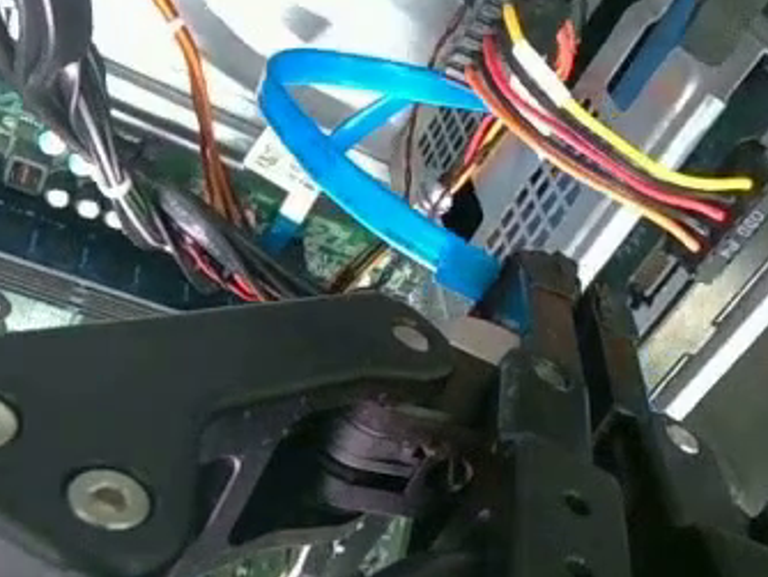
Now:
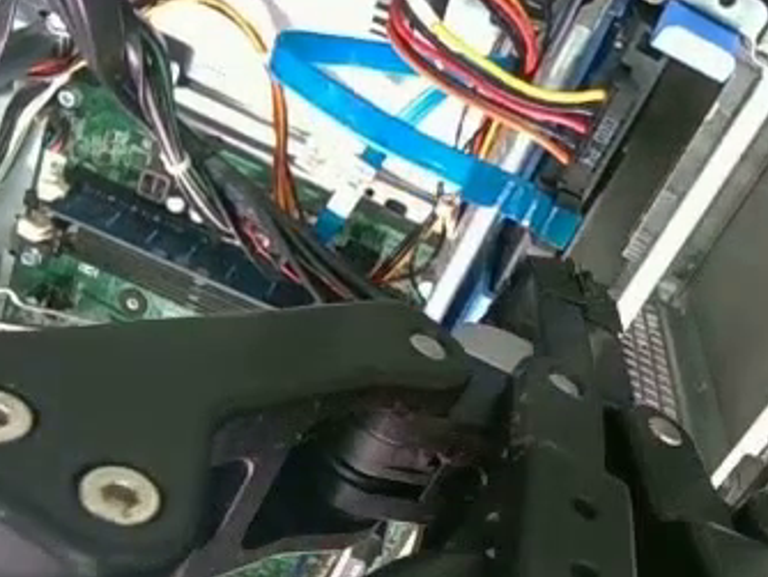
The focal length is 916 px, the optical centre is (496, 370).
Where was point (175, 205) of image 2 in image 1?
[59, 200]
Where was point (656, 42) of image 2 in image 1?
out of view
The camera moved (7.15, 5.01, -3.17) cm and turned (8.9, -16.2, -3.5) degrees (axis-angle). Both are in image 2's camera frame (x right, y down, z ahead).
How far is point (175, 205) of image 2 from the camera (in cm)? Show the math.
Same point in image 1: (59, 200)
Lens distortion: small
Without the rotation = (59, 200) rotated by (-8.9, 16.2, 3.5) degrees = (356, 337)
Parallax in x = 356 - 175 = 181 px
Pixels from centre = 356 - 496 = -140 px
Depth = (focal length · move right - pixels from centre · move ahead) / parallax = (916 · 7.15 - (-140) · (-3.17)) / 181 = (6549.4 - 443.8) / 181 = 6105.6 / 181 = 33.7 cm
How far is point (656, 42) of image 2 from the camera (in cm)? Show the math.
Same point in image 1: out of view, so can't triangulate
Depth by eye ≈ 17.5 cm
